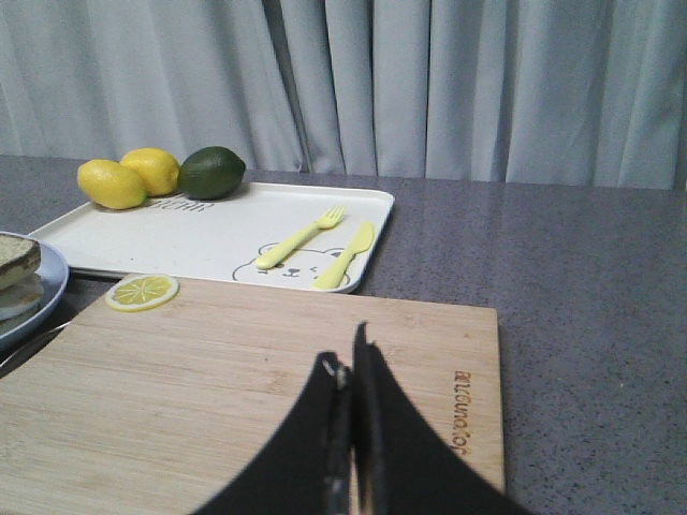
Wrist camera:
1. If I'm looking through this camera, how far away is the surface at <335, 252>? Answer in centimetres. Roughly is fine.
Looks like 55 cm.
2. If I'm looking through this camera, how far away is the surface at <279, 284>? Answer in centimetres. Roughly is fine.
Looks like 49 cm.
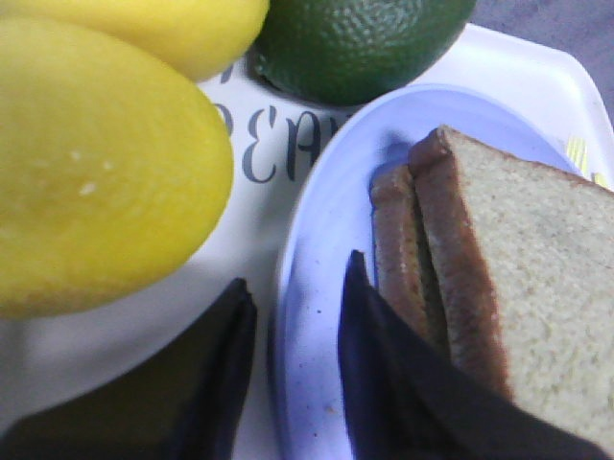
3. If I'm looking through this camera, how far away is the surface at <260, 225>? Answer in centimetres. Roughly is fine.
Looks like 17 cm.
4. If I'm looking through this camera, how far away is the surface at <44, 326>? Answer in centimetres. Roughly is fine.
Looks like 12 cm.
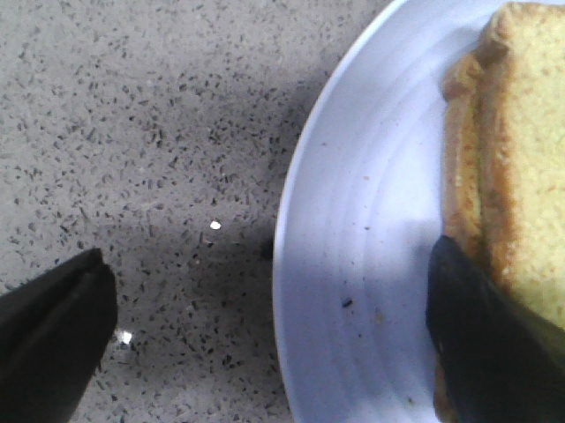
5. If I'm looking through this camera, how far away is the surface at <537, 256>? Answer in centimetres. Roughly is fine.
Looks like 11 cm.
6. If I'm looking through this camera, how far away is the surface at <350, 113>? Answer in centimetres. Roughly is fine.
Looks like 13 cm.
